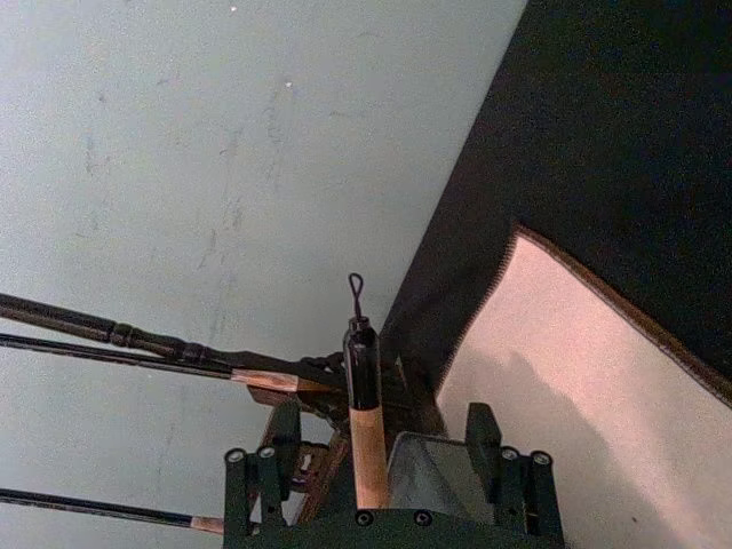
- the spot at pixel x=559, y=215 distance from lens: 23.9 centimetres
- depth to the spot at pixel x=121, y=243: 39.5 centimetres
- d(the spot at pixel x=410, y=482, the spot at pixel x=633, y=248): 14.3 centimetres
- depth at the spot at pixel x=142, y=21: 32.2 centimetres
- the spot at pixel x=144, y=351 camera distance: 25.8 centimetres
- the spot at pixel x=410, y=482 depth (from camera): 20.9 centimetres
